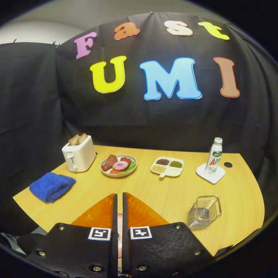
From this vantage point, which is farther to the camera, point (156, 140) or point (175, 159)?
point (156, 140)

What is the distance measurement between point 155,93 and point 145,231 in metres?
0.790

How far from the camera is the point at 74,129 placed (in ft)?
3.447

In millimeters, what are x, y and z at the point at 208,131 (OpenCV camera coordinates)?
(432, -60, 706)

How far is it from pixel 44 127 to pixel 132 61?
0.904m

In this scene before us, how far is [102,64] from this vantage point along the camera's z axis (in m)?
0.756

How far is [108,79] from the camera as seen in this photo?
79.2 centimetres

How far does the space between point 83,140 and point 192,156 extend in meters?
0.635

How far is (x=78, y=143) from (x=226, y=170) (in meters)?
0.787

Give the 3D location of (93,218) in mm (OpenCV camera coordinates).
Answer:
(-34, 74, 78)

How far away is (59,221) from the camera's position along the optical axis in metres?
0.285

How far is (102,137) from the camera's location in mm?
978

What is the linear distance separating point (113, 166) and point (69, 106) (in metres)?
0.770

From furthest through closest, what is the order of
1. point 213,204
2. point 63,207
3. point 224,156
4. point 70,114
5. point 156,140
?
point 70,114
point 156,140
point 224,156
point 63,207
point 213,204

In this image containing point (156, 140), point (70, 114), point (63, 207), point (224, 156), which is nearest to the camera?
point (63, 207)

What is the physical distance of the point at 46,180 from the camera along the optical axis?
42.6 centimetres

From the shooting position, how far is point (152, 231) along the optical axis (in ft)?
0.197

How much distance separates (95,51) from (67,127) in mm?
833

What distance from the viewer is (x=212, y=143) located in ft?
2.358

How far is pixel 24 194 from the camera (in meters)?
0.373

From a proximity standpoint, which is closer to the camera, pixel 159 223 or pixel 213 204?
pixel 159 223

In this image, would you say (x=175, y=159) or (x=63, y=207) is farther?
(x=175, y=159)

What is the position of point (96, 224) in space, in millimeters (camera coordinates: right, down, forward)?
(-29, 74, 70)
